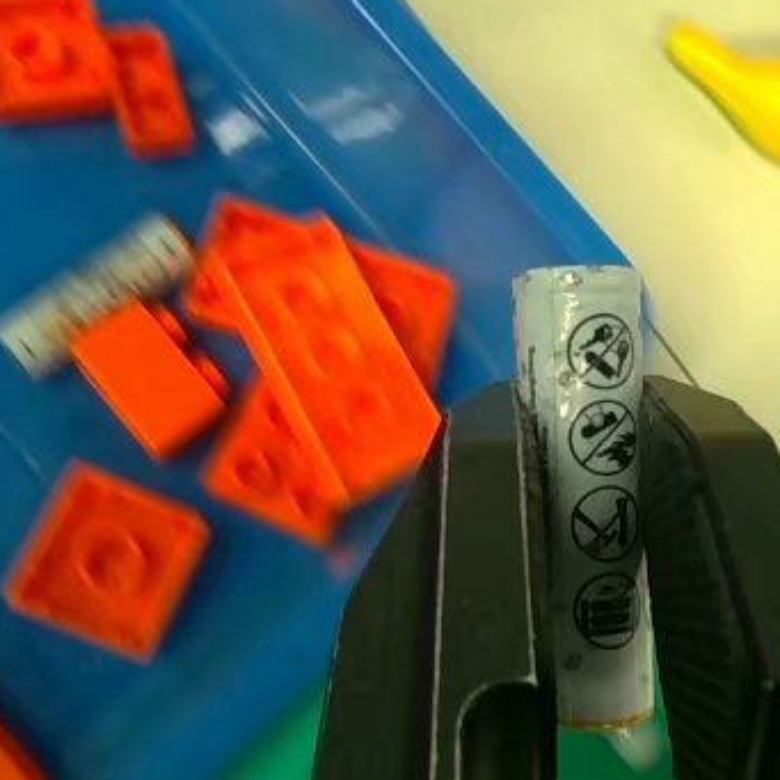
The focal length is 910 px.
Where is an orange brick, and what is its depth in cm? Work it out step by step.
Location: (115, 550)
Edge pixels: (35, 527), (182, 597)
Size in the image = sqrt((182 - 35)**2 + (597 - 527)**2) = 163 px
Real size ~ 3.4 cm
Distance = focal length * real size / size in the image = 910 * 3.4 / 163 = 19.0 cm
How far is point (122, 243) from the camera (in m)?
0.221
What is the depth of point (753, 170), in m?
0.295
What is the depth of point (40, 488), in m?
0.199
